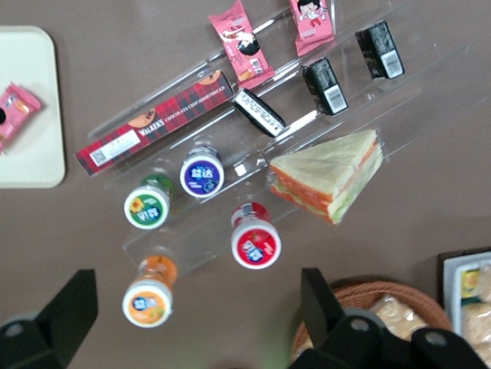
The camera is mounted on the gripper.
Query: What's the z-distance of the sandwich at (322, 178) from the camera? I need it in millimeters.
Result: 372 mm.
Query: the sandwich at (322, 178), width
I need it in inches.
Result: 4.9 in.
